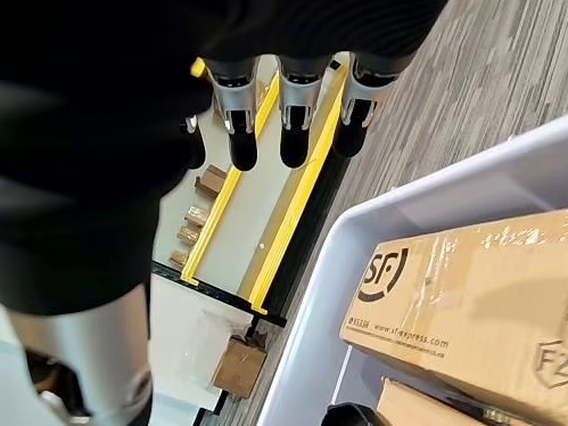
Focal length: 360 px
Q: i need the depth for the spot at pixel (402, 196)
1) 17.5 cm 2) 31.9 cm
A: 2
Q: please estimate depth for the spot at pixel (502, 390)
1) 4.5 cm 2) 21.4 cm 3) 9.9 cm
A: 2
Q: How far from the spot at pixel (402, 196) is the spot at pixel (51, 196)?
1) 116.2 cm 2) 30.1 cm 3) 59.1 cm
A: 2
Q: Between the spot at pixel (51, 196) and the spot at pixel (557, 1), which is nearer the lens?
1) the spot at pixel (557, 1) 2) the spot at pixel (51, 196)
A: 2
